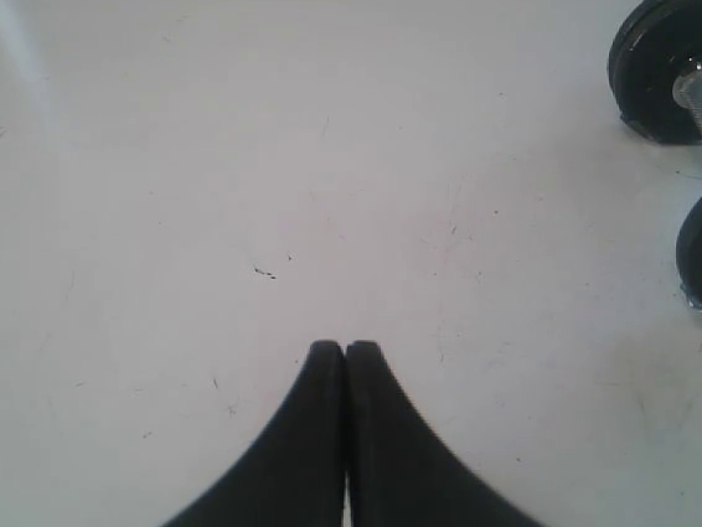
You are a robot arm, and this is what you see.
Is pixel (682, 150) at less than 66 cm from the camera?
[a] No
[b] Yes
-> [b]
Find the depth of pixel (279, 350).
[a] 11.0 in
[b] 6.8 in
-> [a]
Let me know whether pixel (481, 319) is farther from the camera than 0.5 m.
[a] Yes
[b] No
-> [b]
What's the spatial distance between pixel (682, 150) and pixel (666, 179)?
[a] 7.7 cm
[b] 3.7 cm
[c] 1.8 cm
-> [b]
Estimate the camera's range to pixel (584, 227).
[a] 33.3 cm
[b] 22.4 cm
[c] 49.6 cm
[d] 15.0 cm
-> [a]
